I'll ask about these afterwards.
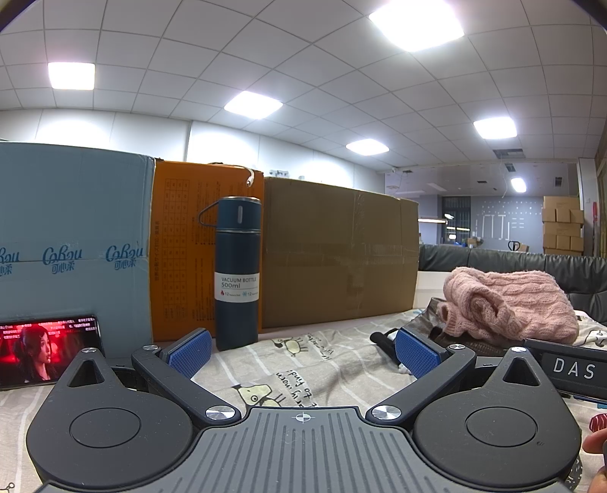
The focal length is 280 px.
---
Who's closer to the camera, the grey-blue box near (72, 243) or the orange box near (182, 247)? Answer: Of the two, the grey-blue box near (72, 243) and the orange box near (182, 247), the one nearest the camera is the grey-blue box.
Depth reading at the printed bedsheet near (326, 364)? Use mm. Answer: The picture puts the printed bedsheet near (326, 364) at a depth of 294 millimetres.
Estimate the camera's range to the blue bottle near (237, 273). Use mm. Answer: The distance from the camera to the blue bottle near (237, 273) is 372 millimetres.
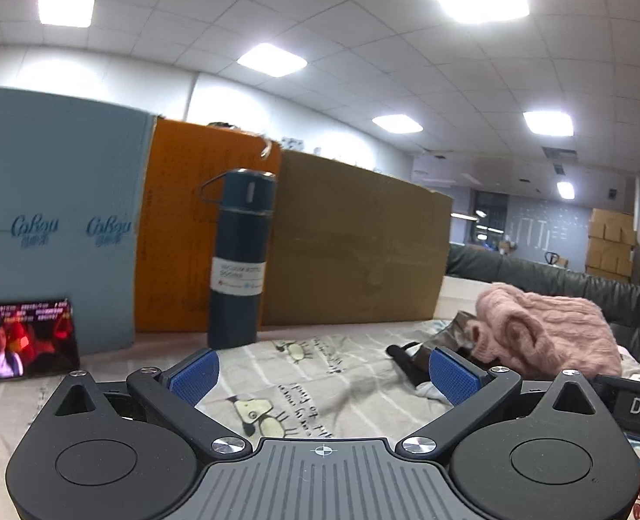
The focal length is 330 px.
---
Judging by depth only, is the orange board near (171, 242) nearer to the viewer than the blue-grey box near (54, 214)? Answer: No.
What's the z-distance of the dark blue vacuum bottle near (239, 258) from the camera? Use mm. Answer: In camera coordinates, the dark blue vacuum bottle near (239, 258) has a depth of 360 millimetres.
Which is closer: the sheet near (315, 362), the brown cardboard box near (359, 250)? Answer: Comparing how far the sheet near (315, 362) and the brown cardboard box near (359, 250) are from the camera, the nearer is the sheet.
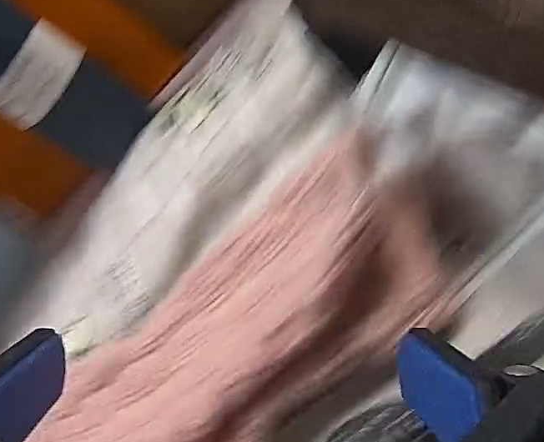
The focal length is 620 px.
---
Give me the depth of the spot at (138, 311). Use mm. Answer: The z-distance from the camera to the spot at (138, 311) is 282 millimetres.
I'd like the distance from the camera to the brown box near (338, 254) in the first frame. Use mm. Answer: The depth of the brown box near (338, 254) in the first frame is 560 millimetres.
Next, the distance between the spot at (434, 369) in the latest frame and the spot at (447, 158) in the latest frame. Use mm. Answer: From the spot at (434, 369) in the latest frame to the spot at (447, 158) in the latest frame it is 111 millimetres.
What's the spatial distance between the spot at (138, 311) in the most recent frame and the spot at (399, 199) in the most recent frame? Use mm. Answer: The real-world distance between the spot at (138, 311) in the most recent frame and the spot at (399, 199) in the most recent frame is approximately 140 millimetres.
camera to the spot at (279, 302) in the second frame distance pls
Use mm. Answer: The spot at (279, 302) in the second frame has a depth from the camera of 501 millimetres.
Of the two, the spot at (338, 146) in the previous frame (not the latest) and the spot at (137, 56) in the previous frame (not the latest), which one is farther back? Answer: Ranking the spot at (338, 146) in the previous frame (not the latest) and the spot at (137, 56) in the previous frame (not the latest) by depth, the farther comes out as the spot at (338, 146) in the previous frame (not the latest).
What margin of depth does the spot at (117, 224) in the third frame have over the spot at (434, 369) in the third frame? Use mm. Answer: The depth of the spot at (117, 224) in the third frame exceeds that of the spot at (434, 369) in the third frame by 269 millimetres.
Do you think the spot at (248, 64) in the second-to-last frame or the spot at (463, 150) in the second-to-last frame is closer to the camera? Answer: From the camera's viewpoint, the closer of the spot at (248, 64) in the second-to-last frame and the spot at (463, 150) in the second-to-last frame is the spot at (248, 64) in the second-to-last frame.
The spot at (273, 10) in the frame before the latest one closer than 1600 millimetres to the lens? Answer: No.
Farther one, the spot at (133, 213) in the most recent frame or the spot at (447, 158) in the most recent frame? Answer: Between the spot at (133, 213) in the most recent frame and the spot at (447, 158) in the most recent frame, the object deeper in the scene is the spot at (133, 213) in the most recent frame.
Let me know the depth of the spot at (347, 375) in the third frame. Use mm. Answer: The picture puts the spot at (347, 375) in the third frame at a depth of 189 millimetres.
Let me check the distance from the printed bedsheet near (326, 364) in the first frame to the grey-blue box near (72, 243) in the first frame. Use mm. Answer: The grey-blue box near (72, 243) in the first frame lies at a distance from the printed bedsheet near (326, 364) in the first frame of about 326 millimetres.
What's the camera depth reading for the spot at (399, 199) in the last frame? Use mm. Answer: The range from the camera to the spot at (399, 199) in the last frame is 201 millimetres.
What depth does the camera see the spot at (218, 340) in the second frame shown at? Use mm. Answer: The distance from the camera to the spot at (218, 340) in the second frame shown is 373 millimetres.
